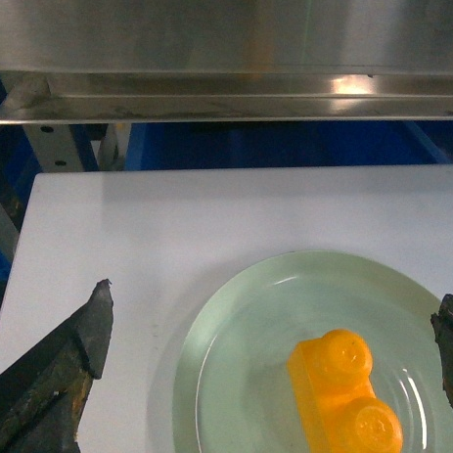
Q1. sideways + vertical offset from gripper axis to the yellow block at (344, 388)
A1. 4.1 centimeters right; 8.2 centimeters down

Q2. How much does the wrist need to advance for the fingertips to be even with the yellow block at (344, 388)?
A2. ~3.9 centimeters

